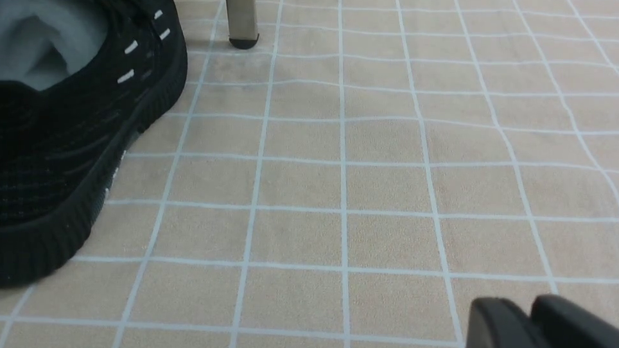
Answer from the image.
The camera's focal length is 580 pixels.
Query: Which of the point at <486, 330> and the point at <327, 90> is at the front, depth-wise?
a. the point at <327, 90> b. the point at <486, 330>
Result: b. the point at <486, 330>
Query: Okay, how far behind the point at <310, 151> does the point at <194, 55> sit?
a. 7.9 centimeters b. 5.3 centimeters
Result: a. 7.9 centimeters
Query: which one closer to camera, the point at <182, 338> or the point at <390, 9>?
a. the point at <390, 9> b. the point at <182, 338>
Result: b. the point at <182, 338>
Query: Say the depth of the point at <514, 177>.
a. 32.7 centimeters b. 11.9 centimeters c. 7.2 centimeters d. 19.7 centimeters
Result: a. 32.7 centimeters
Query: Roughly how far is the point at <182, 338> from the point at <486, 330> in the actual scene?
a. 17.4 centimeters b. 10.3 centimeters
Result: a. 17.4 centimeters
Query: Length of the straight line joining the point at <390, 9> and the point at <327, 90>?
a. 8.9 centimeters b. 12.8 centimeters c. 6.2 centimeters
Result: b. 12.8 centimeters
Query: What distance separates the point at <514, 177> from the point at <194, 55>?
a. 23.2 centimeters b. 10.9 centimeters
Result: a. 23.2 centimeters
